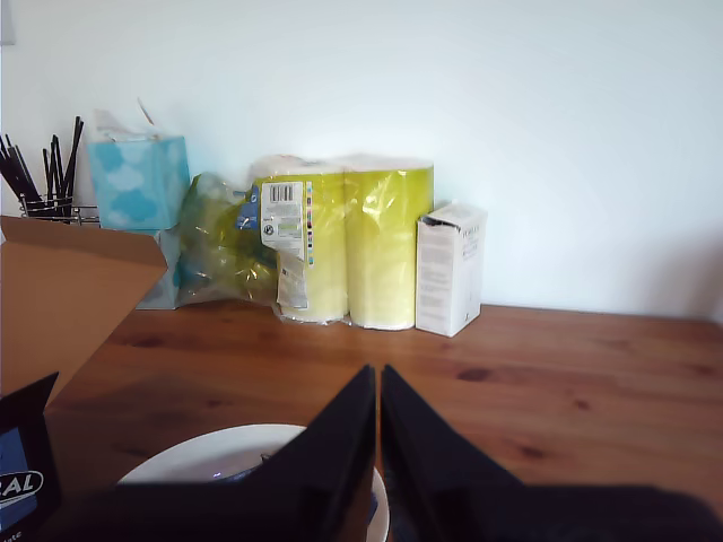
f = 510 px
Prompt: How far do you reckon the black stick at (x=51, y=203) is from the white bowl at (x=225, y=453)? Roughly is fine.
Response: 626 millimeters.

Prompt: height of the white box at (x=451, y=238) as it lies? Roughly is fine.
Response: 150 millimeters.

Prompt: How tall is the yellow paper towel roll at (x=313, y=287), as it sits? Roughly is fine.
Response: 211 millimeters.

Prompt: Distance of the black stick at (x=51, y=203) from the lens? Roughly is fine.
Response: 817 millimeters.

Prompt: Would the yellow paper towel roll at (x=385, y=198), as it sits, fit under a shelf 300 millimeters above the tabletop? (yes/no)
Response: Yes.

